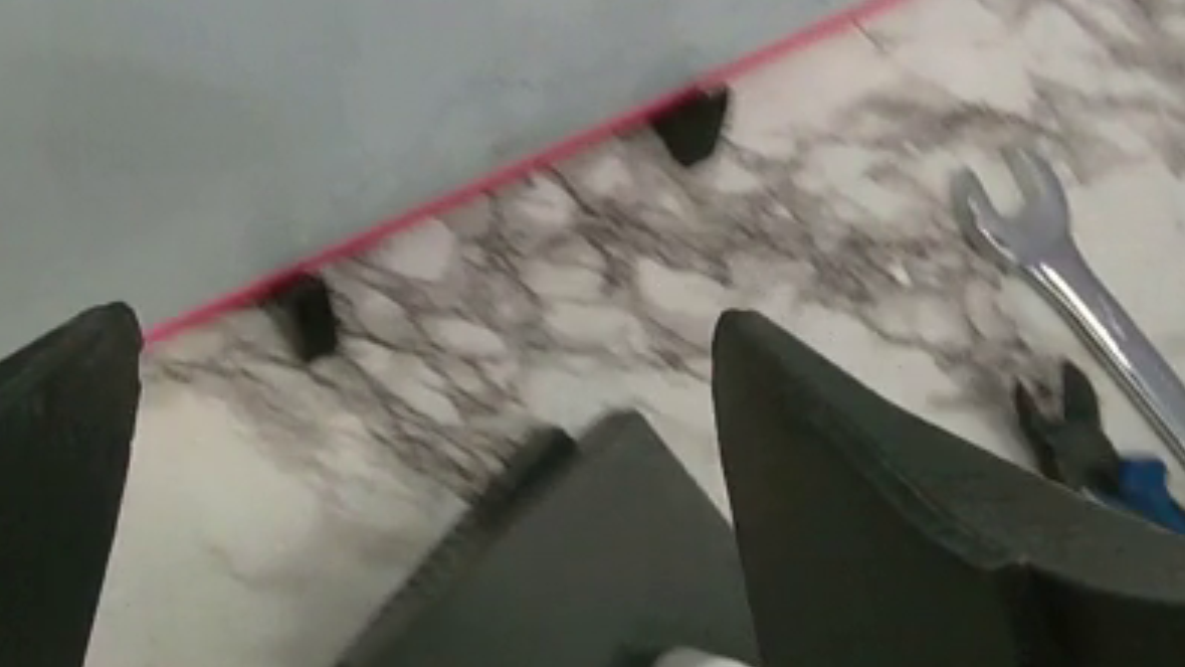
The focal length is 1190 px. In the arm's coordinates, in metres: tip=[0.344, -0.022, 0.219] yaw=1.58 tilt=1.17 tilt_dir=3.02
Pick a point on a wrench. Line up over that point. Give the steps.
Wrench: pixel (1105, 324)
Where the gripper would land: (246, 442)
Offset right in the image ≈ 0.302 m
Offset up in the image ≈ 0.045 m
Image right, in the arm's axes = (cos(yaw), sin(yaw)) = (cos(1.58), sin(1.58)) = (-0.009, 1.000)
Image up, in the arm's axes = (-sin(yaw), cos(yaw)) = (-1.000, -0.009)
Move = offset right × image right + offset up × image up = 0.302 × (-0.009, 1.000) + 0.045 × (-1.000, -0.009) = (-0.048, 0.302) m
Target = tip + move = (0.344, -0.022) + (-0.048, 0.302) = (0.296, 0.280) m
Length of the move = √((-0.048)² + 0.302²) = 0.306 m
Lined up before the move (within 0.02 m)? 0.306 ≥ 0.02, so no
